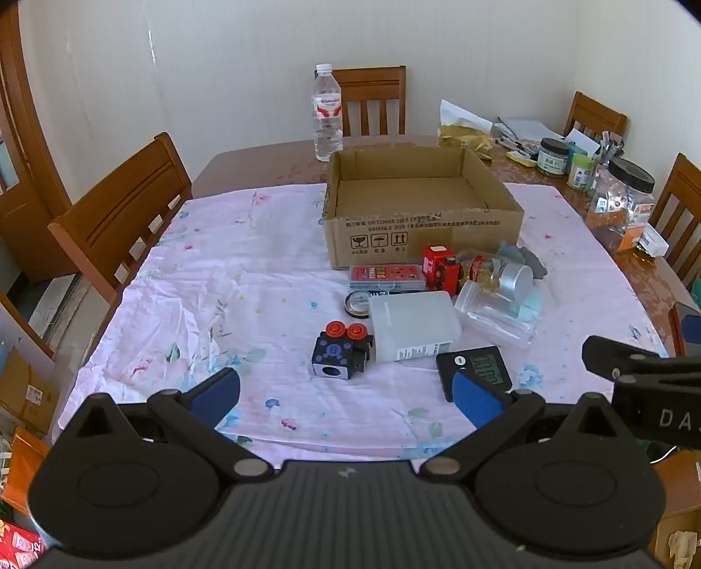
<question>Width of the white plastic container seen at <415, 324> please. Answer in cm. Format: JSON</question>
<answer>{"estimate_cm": 8.2}</answer>
